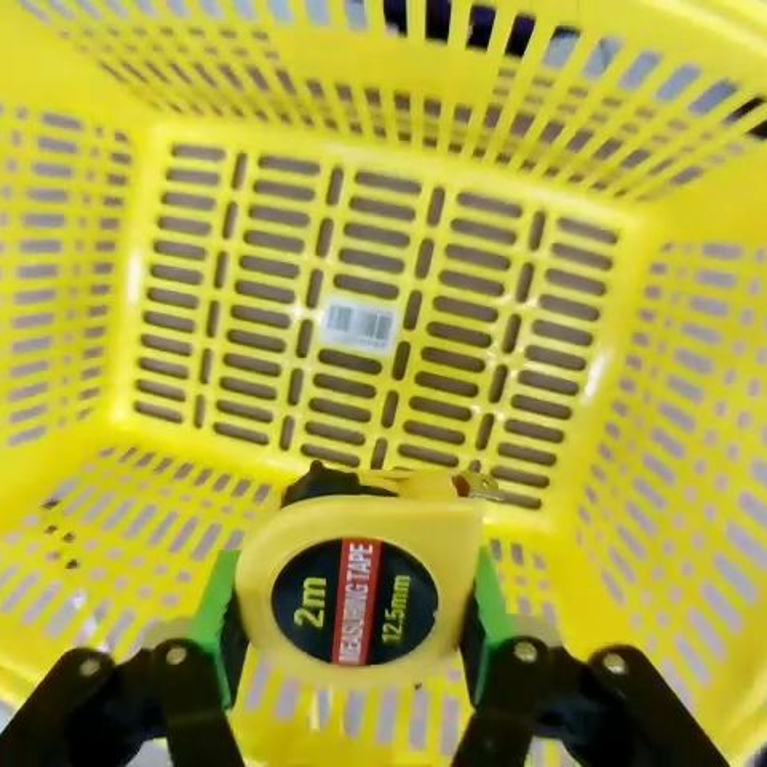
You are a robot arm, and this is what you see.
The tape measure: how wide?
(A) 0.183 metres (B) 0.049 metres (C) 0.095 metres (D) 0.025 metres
B
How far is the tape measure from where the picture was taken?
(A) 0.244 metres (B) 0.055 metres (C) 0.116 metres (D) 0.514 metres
C
